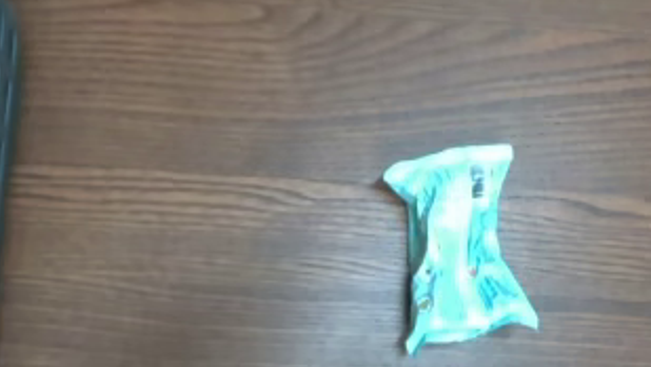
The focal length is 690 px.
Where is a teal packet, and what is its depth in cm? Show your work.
Pixel: (470, 300)
Endpoints: (444, 149), (472, 337)
Size in pixels = sqrt((472 - 444)**2 + (337 - 149)**2) = 190 px
Physical size ~ 12.2 cm
Depth = focal length * physical size / size in pixels = 690 * 12.2 / 190 = 44.3 cm
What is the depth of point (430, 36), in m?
0.484
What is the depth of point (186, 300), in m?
0.429
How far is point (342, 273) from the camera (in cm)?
44.3
